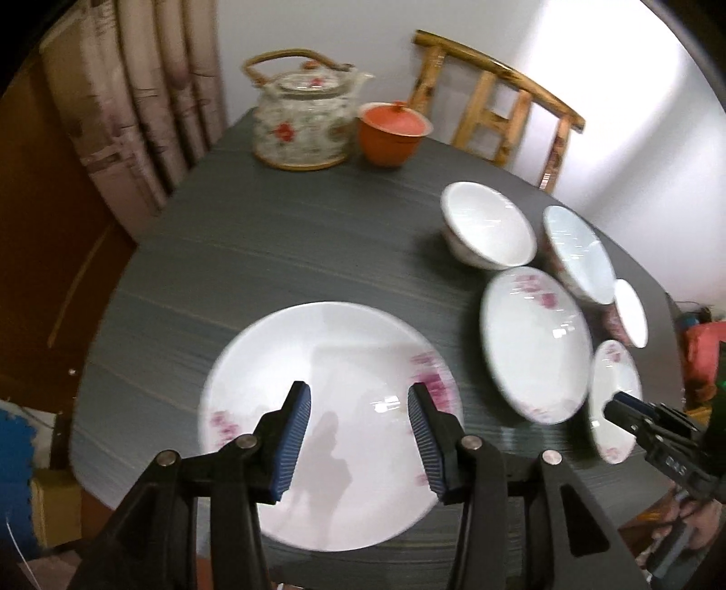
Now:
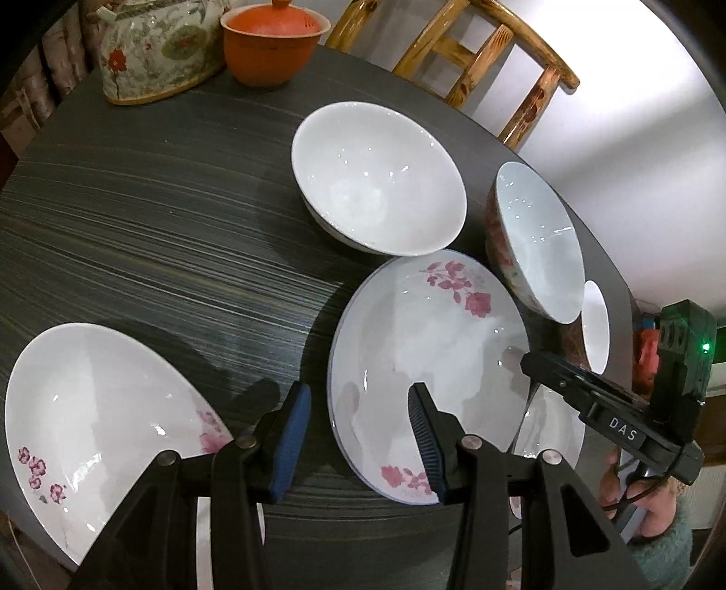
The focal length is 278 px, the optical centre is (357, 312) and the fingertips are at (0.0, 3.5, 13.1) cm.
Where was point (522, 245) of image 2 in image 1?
[568, 262]
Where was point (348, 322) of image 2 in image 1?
[484, 313]
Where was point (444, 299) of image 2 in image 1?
[528, 299]
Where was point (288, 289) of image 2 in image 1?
[444, 295]
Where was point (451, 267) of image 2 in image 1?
[528, 278]
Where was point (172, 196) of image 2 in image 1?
[351, 236]
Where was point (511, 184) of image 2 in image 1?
[554, 221]
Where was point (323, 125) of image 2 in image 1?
[452, 196]
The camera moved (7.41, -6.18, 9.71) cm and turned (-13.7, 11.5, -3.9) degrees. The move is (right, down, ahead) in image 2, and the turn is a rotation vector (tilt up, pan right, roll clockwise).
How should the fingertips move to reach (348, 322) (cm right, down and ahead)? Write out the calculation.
In image 1: (484, 313)
Lens distortion: too large to triangulate
Depth ≈ 14.2 cm
Right of the camera = (x - centre x) * depth / focal length = (348 - 357) * 14.2 / 278 = -0.5 cm
Down from the camera = (y - centre y) * depth / focal length = (322 - 312) * 14.2 / 278 = 0.5 cm
From the fingertips = (right, down, depth) - fingertips = (-0.5, 0.5, 14.2) - (0.0, 3.5, 13.1) = (-0.5, -3.0, 1.1) cm
Would the fingertips close on that exact spot? no
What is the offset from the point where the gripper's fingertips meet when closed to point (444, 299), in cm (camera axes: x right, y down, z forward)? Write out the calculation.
In image 1: (528, 299)
Lens distortion: significant, but it mostly cancels in the depth
Corrected for the turn = (528, 299) rotated by (13.7, -11.5, 3.9) degrees = (465, 244)
Shift in y = 244 - 299 = -55 px
Pixels from centre = 244 - 312 = -68 px
Depth = (focal length * move down - pixels from centre * move ahead) / shift = (278 * (-6.18) - (-68) * 9.71) / (-55) = (-1718.04 - (-660.28)) / (-55) = -1057.76 / (-55) = 19.2 cm
Right of the camera ≈ 6.2 cm
Down from the camera ≈ -0.9 cm
From the fingertips = (right, down, depth) - fingertips = (6.2, -0.9, 19.2) - (0.0, 3.5, 13.1) = (6.2, -4.4, 6.1) cm
Would the fingertips close on that exact spot? no
